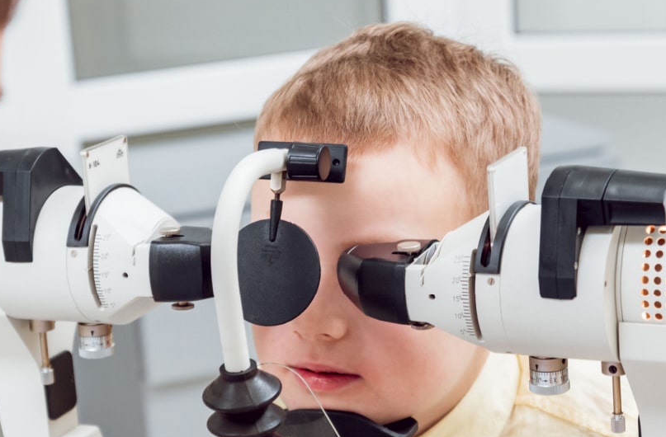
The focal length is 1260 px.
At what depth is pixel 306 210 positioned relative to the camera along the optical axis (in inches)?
41.2

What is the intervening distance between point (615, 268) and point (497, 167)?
0.10m

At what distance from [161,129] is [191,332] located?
1.14 ft

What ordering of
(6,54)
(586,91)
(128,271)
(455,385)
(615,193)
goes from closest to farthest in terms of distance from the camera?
(615,193), (128,271), (455,385), (6,54), (586,91)

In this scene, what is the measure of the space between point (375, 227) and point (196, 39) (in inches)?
47.0

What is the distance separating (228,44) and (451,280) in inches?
54.6

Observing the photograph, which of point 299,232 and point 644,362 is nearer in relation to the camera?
point 644,362

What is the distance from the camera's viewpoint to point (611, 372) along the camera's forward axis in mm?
854

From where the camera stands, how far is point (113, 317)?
3.20 feet

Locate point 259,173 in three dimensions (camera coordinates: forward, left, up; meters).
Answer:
(0.91, 0.05, 0.03)

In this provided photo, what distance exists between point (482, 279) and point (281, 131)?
37 cm

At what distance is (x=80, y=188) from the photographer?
1.00 meters

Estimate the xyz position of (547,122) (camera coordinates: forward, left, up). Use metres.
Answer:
(2.41, -0.41, 0.18)

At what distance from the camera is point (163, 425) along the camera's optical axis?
6.97ft

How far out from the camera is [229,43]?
2188 millimetres

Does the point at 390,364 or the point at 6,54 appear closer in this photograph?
the point at 390,364

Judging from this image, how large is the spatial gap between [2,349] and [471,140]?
448 millimetres

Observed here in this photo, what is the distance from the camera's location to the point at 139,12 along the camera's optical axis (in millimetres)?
2103

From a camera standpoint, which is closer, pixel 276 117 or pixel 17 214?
pixel 17 214

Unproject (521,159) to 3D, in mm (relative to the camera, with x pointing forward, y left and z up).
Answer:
(886, -132, 41)

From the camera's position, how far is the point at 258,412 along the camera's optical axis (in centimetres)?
89

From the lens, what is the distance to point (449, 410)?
1153mm

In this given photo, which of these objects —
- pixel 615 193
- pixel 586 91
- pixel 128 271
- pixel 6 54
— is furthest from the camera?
pixel 586 91
